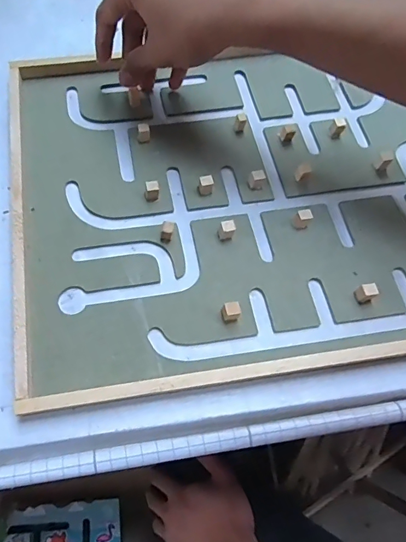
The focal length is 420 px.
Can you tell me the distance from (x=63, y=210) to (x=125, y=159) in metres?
0.068

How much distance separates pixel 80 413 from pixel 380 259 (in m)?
0.237

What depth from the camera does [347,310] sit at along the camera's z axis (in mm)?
312

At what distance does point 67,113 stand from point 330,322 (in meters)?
0.273

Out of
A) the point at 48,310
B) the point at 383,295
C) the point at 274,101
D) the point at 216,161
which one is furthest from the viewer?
the point at 274,101

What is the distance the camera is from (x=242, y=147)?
0.362 m

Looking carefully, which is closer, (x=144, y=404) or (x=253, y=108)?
(x=144, y=404)

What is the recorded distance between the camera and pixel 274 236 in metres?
0.330

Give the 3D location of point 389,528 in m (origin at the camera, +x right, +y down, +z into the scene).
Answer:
(0.385, 0.544, 0.984)

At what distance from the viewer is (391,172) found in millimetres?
367

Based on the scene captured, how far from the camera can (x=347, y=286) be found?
31.9 centimetres

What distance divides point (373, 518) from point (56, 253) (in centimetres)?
98.7

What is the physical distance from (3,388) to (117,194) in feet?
0.539

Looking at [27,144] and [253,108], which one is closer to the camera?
[27,144]

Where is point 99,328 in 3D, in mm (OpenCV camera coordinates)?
(-72, 39, 284)

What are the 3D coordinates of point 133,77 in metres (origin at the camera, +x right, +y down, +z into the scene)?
(-0.058, -0.159, 0.337)

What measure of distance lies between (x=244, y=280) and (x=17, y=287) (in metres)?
0.158

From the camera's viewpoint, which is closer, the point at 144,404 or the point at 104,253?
the point at 144,404

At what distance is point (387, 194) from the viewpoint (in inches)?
14.12

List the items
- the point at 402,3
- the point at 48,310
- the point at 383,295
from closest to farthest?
the point at 402,3 < the point at 48,310 < the point at 383,295

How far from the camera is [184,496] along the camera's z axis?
472mm

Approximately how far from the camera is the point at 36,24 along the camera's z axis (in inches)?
15.54

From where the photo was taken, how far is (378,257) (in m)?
0.332
